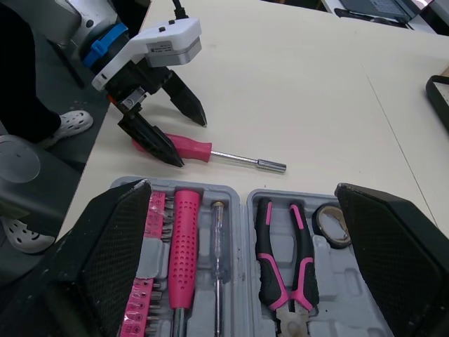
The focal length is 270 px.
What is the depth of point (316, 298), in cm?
22.3
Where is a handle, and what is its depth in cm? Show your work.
Location: (273, 295)
Endpoints: (258, 207), (275, 308)
Span in pixels = sqrt((275 - 258)^2 + (308 - 207)^2) = 102 px
Actual span: about 9.0 cm
Depth = focal length * actual span / span in pixels = 270 * 9.0 / 102 = 23.8 cm
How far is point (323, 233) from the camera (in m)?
0.263
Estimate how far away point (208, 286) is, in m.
0.219
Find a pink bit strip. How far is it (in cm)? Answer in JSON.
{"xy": [137, 305], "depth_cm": 19.6}
